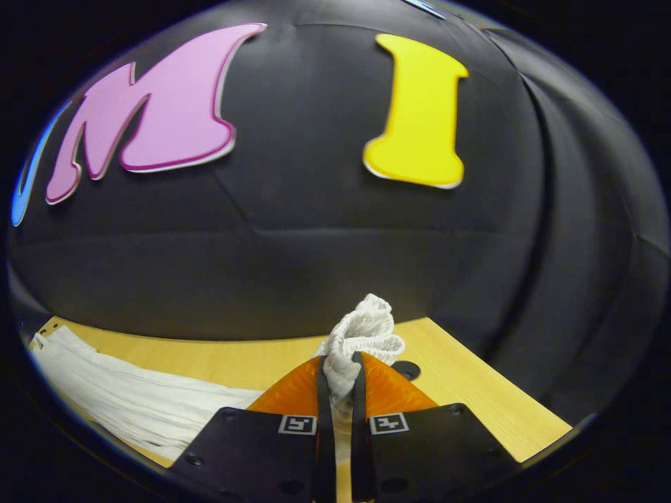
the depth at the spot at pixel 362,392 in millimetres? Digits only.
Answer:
81
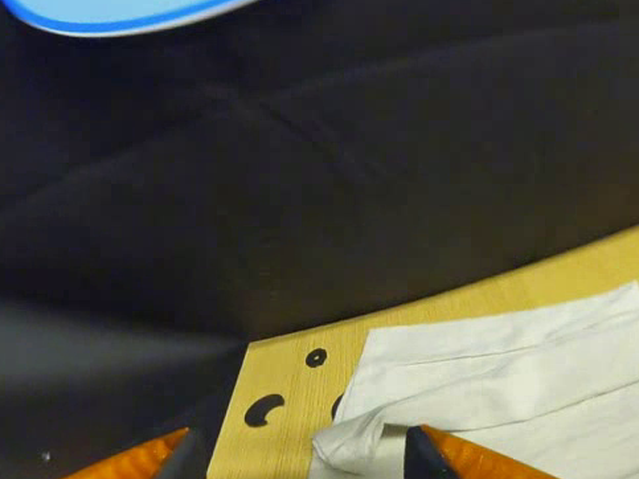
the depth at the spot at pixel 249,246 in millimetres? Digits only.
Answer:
352
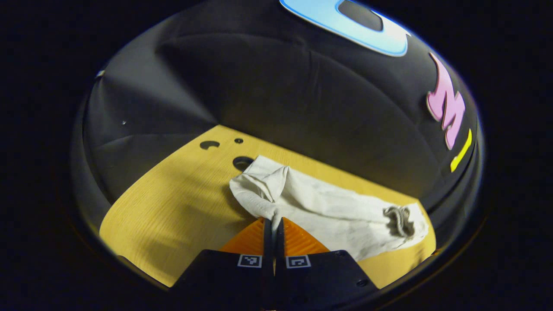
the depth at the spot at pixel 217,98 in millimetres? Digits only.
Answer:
276
